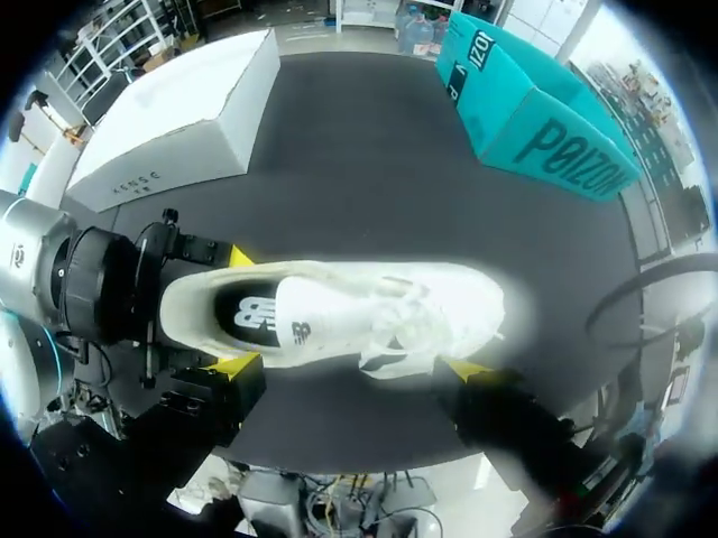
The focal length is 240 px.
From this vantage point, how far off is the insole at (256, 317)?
193 mm

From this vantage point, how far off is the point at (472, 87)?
236 mm

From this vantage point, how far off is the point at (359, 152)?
275 mm

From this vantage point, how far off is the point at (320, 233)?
250 mm

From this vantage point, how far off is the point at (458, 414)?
73 mm

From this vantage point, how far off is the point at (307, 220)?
253 mm

